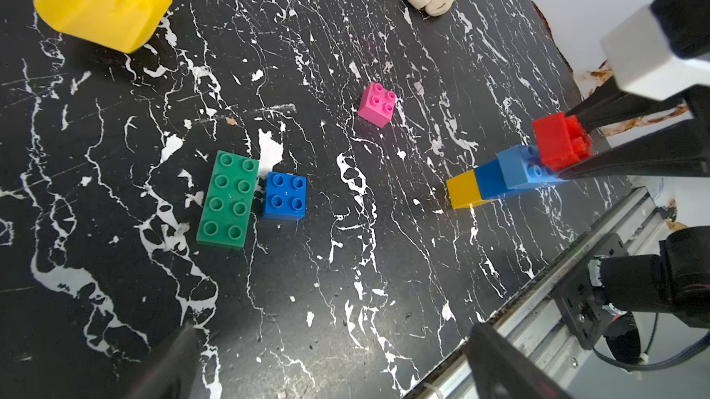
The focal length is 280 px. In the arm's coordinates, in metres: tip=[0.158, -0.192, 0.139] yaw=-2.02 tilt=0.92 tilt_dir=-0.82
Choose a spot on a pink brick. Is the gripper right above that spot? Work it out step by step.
Pink brick: pixel (377, 104)
Going straight down, the gripper lands at: (260, 316)
Error right in the picture: about 0.093 m
Error up in the picture: about 0.182 m
Picture right, in the arm's axes = (cos(yaw), sin(yaw)) = (cos(-2.02), sin(-2.02)) = (-0.434, -0.901)
Picture up, in the arm's axes = (-sin(yaw), cos(yaw)) = (0.901, -0.434)
Move = error right * picture right + error up * picture up = 0.093 * (-0.434, -0.901) + 0.182 * (0.901, -0.434) = (0.124, -0.163) m
Goal = tip + move = (0.158, -0.192) + (0.124, -0.163) = (0.282, -0.355) m
Length of the move = sqrt(0.124^2 + (-0.163)^2) = 0.205 m
Lined up (within 0.02 m)? 0.205 >= 0.02, so no
